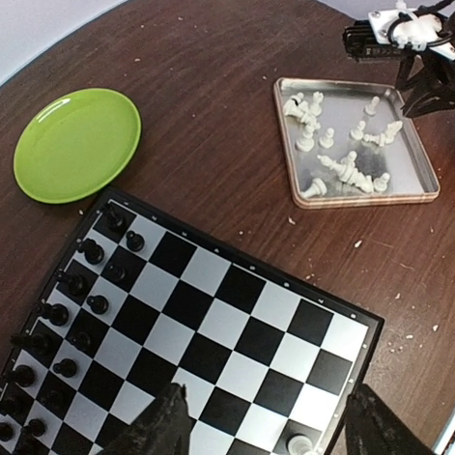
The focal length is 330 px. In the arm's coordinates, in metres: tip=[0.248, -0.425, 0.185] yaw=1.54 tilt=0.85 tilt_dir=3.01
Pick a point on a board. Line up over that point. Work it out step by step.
Board: pixel (270, 354)
Spot straight below the gripper: (243, 383)
Offset right in the image ~ 0.020 m
Offset up in the image ~ 0.024 m
Image right, in the arm's axes = (cos(yaw), sin(yaw)) = (cos(1.54), sin(1.54)) = (0.031, 1.000)
Image up, in the arm's axes = (-sin(yaw), cos(yaw)) = (-1.000, 0.031)
Move = offset right * image right + offset up * image up = 0.020 * (0.031, 1.000) + 0.024 * (-1.000, 0.031) = (-0.023, 0.021) m
Target = tip + move = (0.248, -0.425) + (-0.023, 0.021) = (0.225, -0.404) m
Length of the move = sqrt((-0.023)**2 + 0.021**2) = 0.031 m
Lined up to begin with (within 0.02 m)? 0.031 >= 0.02, so no
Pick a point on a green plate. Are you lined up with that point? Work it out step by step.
Green plate: pixel (78, 143)
Spot straight below the gripper: (243, 383)
Offset right in the image ~ -0.189 m
Offset up in the image ~ 0.222 m
Image right, in the arm's axes = (cos(yaw), sin(yaw)) = (cos(1.54), sin(1.54)) = (0.031, 1.000)
Image up, in the arm's axes = (-sin(yaw), cos(yaw)) = (-1.000, 0.031)
Move = offset right * image right + offset up * image up = -0.189 * (0.031, 1.000) + 0.222 * (-1.000, 0.031) = (-0.228, -0.182) m
Target = tip + move = (0.248, -0.425) + (-0.228, -0.182) = (0.020, -0.607) m
Length of the move = sqrt((-0.228)**2 + (-0.182)**2) = 0.292 m
Lined up (within 0.02 m)? 0.292 >= 0.02, so no
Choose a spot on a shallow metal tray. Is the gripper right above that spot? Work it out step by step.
Shallow metal tray: pixel (413, 184)
Spot straight below the gripper: (243, 383)
Offset right in the image ~ 0.184 m
Offset up in the image ~ 0.200 m
Image right, in the arm's axes = (cos(yaw), sin(yaw)) = (cos(1.54), sin(1.54)) = (0.031, 1.000)
Image up, in the arm's axes = (-sin(yaw), cos(yaw)) = (-1.000, 0.031)
Move = offset right * image right + offset up * image up = 0.184 * (0.031, 1.000) + 0.200 * (-1.000, 0.031) = (-0.194, 0.190) m
Target = tip + move = (0.248, -0.425) + (-0.194, 0.190) = (0.054, -0.235) m
Length of the move = sqrt((-0.194)**2 + 0.190**2) = 0.272 m
Lined up (within 0.02 m)? 0.272 >= 0.02, so no
